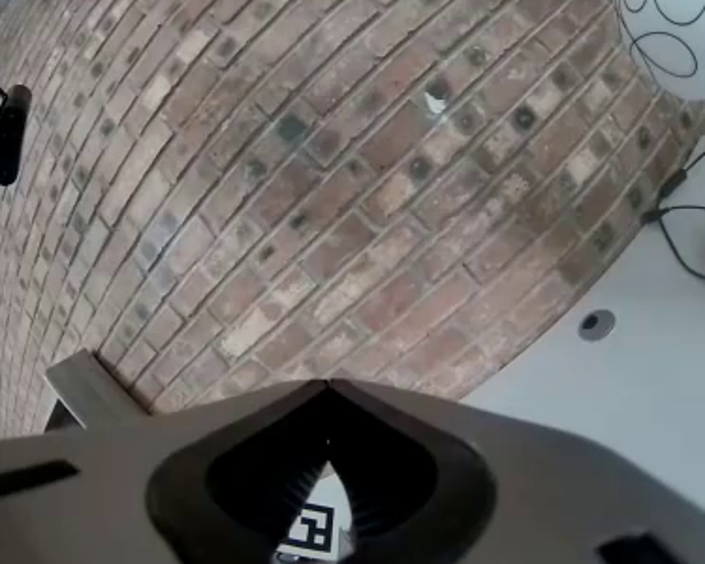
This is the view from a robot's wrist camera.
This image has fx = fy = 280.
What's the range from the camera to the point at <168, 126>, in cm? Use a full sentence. From the look of it, the point at <168, 126> is 36.7cm from the camera.
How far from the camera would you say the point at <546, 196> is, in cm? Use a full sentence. The distance between the camera and the point at <546, 196> comes out to 37.6cm.
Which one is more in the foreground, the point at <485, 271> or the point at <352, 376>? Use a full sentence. Between the point at <485, 271> and the point at <352, 376>, the one that comes first in depth is the point at <485, 271>.
